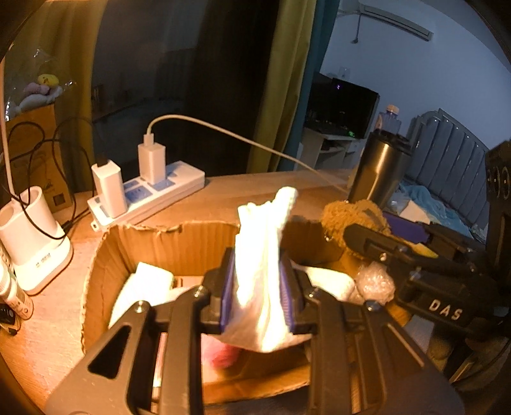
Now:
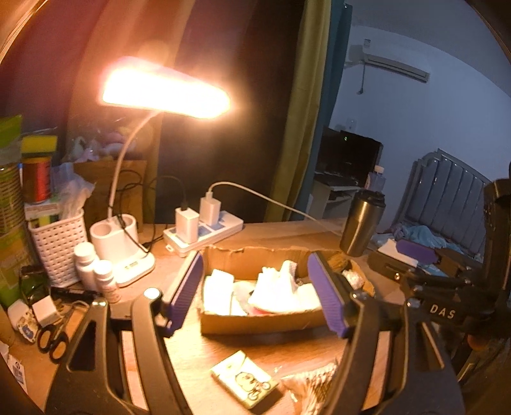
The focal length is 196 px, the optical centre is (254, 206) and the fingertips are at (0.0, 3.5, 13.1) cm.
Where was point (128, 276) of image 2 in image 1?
[39, 278]
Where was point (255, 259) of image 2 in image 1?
[205, 241]
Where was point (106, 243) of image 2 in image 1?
[9, 234]
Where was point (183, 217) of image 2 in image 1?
[97, 177]
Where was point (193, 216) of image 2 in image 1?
[108, 173]
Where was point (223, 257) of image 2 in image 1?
[148, 242]
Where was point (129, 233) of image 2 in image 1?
[30, 215]
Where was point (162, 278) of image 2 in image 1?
[80, 275]
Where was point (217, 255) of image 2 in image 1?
[138, 239]
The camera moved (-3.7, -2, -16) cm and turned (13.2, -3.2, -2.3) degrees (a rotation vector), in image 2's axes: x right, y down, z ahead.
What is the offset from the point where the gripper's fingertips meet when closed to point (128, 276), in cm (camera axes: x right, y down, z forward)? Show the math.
Same point in image 1: (39, 278)
Lens distortion: too large to triangulate
Depth ≈ 25.3 cm
Right of the camera ≈ -20.2 cm
Down from the camera ≈ 11.3 cm
From the fingertips = (right, down, depth) − fingertips = (-20.2, 11.3, 25.3) − (0.0, 3.5, 13.1) = (-20.2, 7.8, 12.2) cm
Is that point where the fingertips would close? no
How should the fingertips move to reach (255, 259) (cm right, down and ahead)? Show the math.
Same point in image 1: (205, 241)
Lens distortion: small
Without the rotation = (205, 241) rotated by (-13.2, 3.2, 2.3) degrees = (211, 288)
Disparity in x = 211 − 255 = -44 px
Pixels from centre = 211 − 254 = -43 px
Depth = (focal length × move right − pixels from centre × move ahead) ÷ disparity = (196 × (-3.7) − (-43) × (-16)) ÷ (-44) = (-725.2 − 688) ÷ (-44) = -1413.2 ÷ (-44) = 32.1 cm
Right of the camera ≈ 0.3 cm
Down from the camera ≈ 8.9 cm
From the fingertips = (right, down, depth) − fingertips = (0.3, 8.9, 32.1) − (0.0, 3.5, 13.1) = (0.3, 5.4, 19.0) cm
Is that point where the fingertips would close? no
